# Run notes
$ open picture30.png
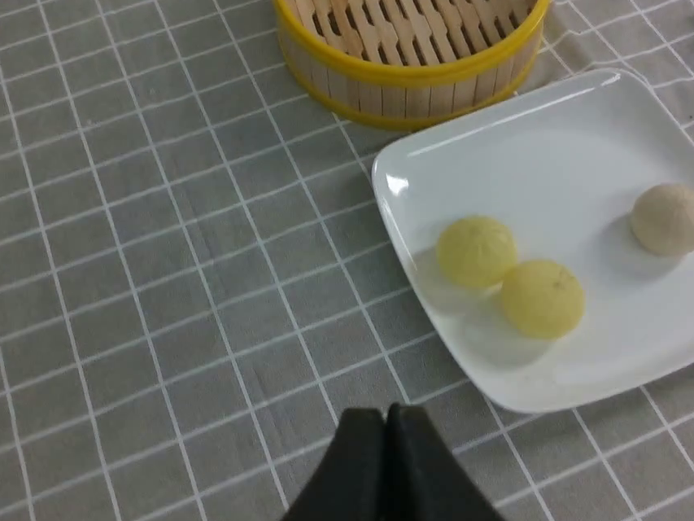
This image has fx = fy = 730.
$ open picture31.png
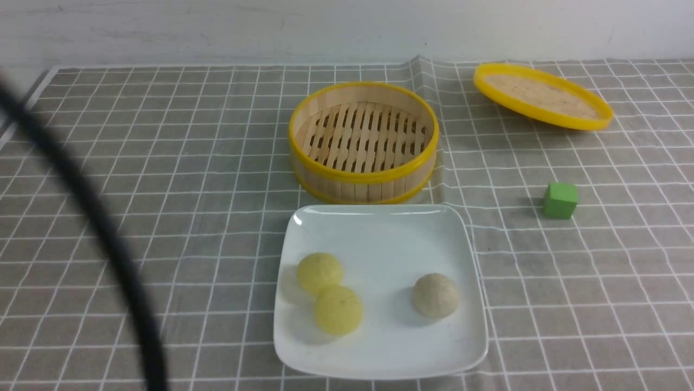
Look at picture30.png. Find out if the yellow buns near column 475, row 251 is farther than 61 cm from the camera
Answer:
no
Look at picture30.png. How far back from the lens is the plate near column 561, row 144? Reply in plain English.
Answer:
The depth at the plate near column 561, row 144 is 55.6 cm.
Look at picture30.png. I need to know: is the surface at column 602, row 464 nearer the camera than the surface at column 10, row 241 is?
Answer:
yes
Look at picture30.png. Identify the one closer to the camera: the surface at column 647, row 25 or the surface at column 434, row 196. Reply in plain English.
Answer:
Comparing how far the surface at column 647, row 25 and the surface at column 434, row 196 are from the camera, the nearer is the surface at column 434, row 196.
